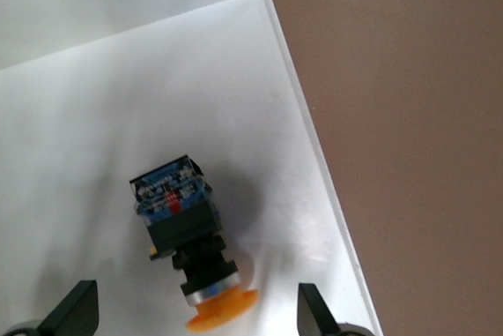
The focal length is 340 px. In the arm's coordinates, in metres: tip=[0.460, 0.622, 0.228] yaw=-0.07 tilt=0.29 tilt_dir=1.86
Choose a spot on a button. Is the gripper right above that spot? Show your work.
Button: at (188, 235)
Going straight down, the gripper lands at: (200, 291)
Gap right in the picture ≈ -0.005 m
Gap up in the picture ≈ 0.027 m
Picture right, in the arm's axes = (cos(yaw), sin(yaw)) = (cos(-0.07), sin(-0.07)) = (0.998, -0.070)
Picture up, in the arm's axes = (-sin(yaw), cos(yaw)) = (0.070, 0.998)
Move = gap right × picture right + gap up × picture up = -0.005 × (0.998, -0.070) + 0.027 × (0.070, 0.998) = (-0.003, 0.027) m
Target = tip + move = (0.460, 0.622) + (-0.003, 0.027) = (0.457, 0.649) m
Length of the move = √((-0.003)² + 0.027²) = 0.027 m
Lined up (within 0.02 m)? 0.027 ≥ 0.02, so no
